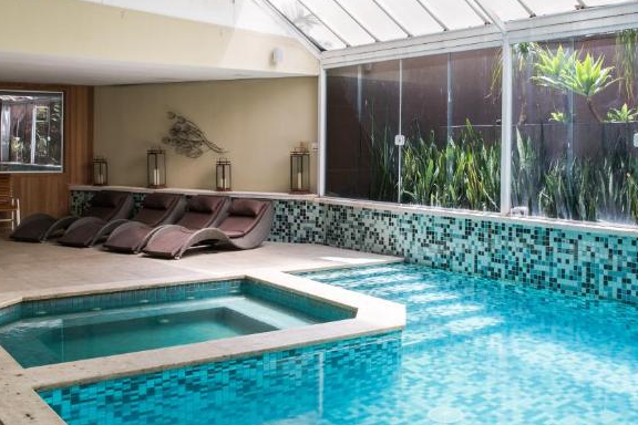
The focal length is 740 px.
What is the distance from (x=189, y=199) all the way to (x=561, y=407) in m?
9.23

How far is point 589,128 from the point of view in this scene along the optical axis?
8550mm

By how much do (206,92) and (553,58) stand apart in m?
7.31

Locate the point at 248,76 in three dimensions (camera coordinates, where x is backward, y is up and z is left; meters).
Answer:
(-13.27, 2.44, 1.25)

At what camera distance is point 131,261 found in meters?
10.6

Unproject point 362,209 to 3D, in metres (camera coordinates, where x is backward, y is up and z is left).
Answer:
(-11.85, 0.05, -0.71)

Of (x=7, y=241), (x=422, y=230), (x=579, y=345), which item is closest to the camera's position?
(x=579, y=345)

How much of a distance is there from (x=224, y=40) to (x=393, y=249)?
4.31 m

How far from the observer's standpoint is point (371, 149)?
39.4 ft

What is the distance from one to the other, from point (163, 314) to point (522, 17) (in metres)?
5.71

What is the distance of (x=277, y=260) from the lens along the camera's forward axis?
1064cm

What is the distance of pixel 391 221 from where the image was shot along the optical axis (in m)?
11.3

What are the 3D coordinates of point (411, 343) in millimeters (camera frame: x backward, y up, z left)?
(-6676, -1172, -837)

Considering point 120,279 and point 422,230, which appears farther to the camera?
point 422,230

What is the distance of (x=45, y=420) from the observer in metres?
4.58

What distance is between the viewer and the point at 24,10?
389 inches

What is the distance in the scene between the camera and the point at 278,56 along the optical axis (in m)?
12.3

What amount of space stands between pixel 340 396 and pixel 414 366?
879 millimetres

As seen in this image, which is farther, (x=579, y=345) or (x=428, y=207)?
(x=428, y=207)

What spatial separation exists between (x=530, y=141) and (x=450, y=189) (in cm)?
160

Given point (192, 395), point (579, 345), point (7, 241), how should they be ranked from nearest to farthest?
point (192, 395)
point (579, 345)
point (7, 241)

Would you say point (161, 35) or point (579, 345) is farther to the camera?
point (161, 35)

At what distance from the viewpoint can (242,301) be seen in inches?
347
